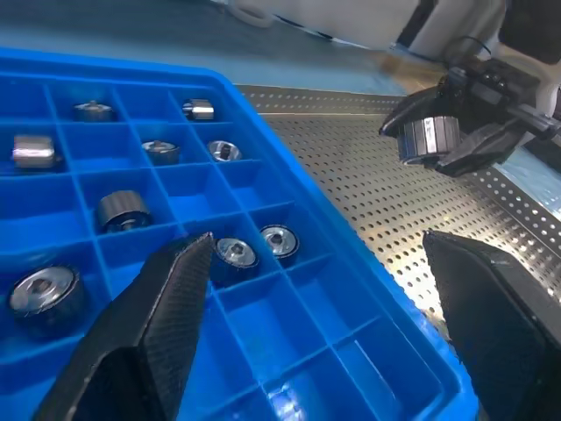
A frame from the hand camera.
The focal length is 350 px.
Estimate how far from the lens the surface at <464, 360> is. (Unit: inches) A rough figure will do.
The depth of the surface at <464, 360> is 3 inches.
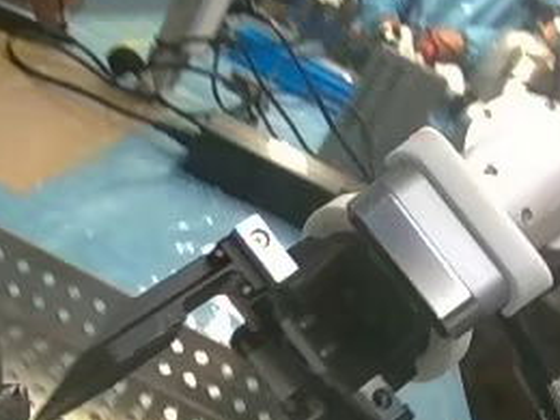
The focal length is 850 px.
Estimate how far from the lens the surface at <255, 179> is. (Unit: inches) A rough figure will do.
The depth of the surface at <255, 179> is 32 inches.
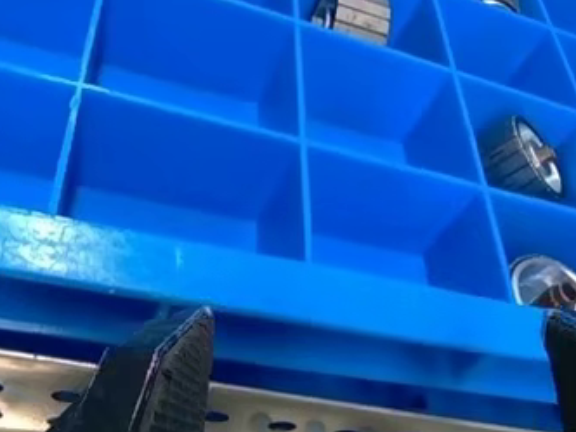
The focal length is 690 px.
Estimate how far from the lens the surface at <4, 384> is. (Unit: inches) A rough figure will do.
The depth of the surface at <4, 384> is 5 inches.
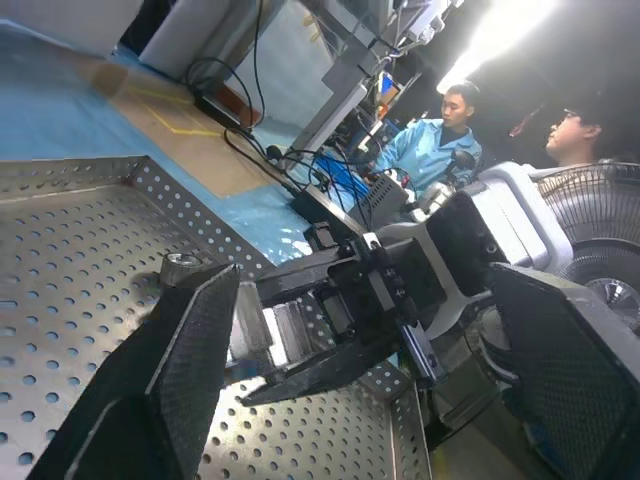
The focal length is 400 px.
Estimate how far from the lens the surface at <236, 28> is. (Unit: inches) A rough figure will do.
The depth of the surface at <236, 28> is 38 inches.
